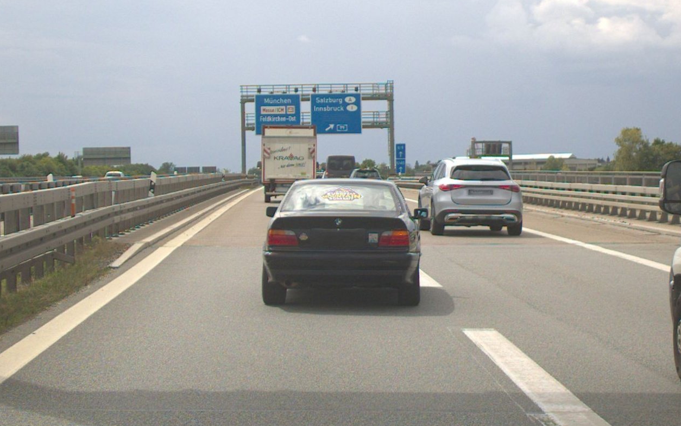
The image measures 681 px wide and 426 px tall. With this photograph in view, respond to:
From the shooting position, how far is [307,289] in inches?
715

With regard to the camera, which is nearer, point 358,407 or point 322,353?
point 358,407

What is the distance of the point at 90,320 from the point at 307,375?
199 inches

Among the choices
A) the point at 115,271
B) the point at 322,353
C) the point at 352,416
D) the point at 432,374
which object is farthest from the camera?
the point at 115,271

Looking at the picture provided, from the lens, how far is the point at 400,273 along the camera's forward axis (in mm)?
17978

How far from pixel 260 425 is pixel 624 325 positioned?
757cm

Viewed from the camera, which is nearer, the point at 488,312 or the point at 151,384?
the point at 151,384

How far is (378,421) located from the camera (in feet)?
36.7

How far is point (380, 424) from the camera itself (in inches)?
431

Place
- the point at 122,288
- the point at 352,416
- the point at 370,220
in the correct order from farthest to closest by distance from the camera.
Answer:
1. the point at 122,288
2. the point at 370,220
3. the point at 352,416

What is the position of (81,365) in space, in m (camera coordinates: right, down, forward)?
(-1.94, 1.14, 13.95)

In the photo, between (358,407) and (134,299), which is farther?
(134,299)

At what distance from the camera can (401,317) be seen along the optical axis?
1841 centimetres

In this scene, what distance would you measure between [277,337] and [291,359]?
6.19 ft

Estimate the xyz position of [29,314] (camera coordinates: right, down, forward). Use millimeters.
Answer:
(-3128, 1010, 18726)

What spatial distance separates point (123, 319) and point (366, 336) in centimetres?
282

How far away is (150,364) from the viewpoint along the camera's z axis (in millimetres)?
14070

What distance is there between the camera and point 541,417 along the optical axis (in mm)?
11479

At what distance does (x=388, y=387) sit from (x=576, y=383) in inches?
54.5

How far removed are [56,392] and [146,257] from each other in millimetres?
16643

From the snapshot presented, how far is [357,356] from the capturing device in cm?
1472

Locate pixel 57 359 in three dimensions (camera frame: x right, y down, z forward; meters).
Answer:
(-2.18, 1.12, 14.35)

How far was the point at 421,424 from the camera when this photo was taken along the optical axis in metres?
11.0
